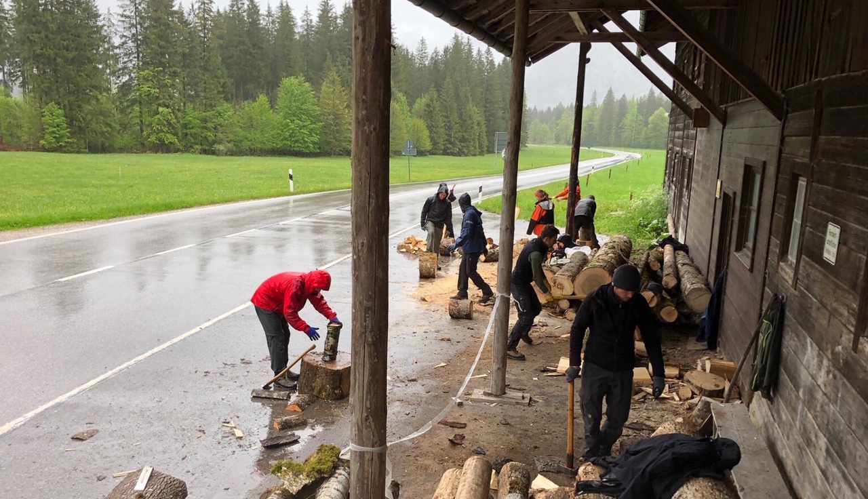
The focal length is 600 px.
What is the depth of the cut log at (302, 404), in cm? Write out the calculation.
Edges: (286, 409), (314, 398)
True size ≈ 35.0 cm
Size in pixels = √((314 − 286)² + (409 − 398)²) = 30 px
Depth = focal length × true size / size in pixels = 600 × 35.0 / 30 = 700.0 cm
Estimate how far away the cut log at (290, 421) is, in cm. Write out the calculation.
Edges: (273, 425), (307, 419)
True size ≈ 37.3 cm
Size in pixels = √((307 − 273)² + (425 − 419)²) = 35 px
Depth = focal length × true size / size in pixels = 600 × 37.3 / 35 = 639.4 cm
